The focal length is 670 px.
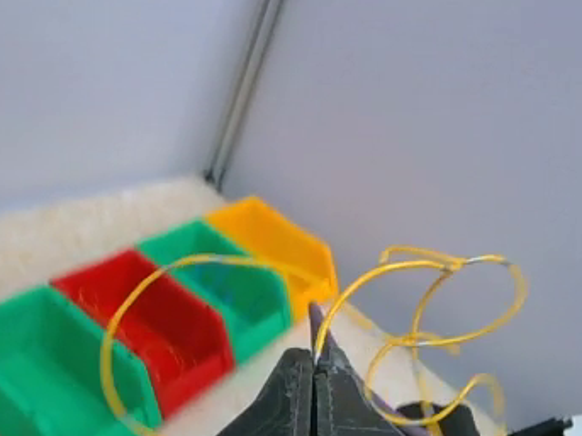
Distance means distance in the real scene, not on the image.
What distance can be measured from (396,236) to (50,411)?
1.786 ft

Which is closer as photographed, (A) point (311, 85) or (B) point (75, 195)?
(B) point (75, 195)

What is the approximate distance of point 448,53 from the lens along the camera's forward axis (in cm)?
88.0

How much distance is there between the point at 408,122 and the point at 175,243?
363 mm

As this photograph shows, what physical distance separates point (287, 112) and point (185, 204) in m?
0.215

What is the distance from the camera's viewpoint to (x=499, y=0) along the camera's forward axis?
2.711 feet

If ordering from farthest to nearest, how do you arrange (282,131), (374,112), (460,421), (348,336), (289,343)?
(282,131)
(374,112)
(348,336)
(289,343)
(460,421)

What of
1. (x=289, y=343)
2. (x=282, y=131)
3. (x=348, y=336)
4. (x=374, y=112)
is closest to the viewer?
(x=289, y=343)

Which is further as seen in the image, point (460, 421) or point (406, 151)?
point (406, 151)

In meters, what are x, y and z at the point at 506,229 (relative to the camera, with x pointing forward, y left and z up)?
(0.872, -0.286, -0.016)

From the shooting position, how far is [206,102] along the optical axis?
1.072 metres

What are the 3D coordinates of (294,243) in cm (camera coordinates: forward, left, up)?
(94.1, -0.5, -3.7)

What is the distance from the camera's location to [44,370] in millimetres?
678

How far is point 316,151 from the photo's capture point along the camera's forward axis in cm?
104.5

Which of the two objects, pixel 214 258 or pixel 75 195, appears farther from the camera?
pixel 75 195

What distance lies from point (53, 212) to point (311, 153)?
0.391 m

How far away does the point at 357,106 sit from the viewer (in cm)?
98.1

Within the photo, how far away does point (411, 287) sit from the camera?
0.975 m

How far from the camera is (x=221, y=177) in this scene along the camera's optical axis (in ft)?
3.850

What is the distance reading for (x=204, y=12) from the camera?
96.0cm

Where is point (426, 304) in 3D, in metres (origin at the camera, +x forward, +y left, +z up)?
(0.968, -0.201, -0.128)

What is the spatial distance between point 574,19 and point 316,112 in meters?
0.391

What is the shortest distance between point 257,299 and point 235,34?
0.424m
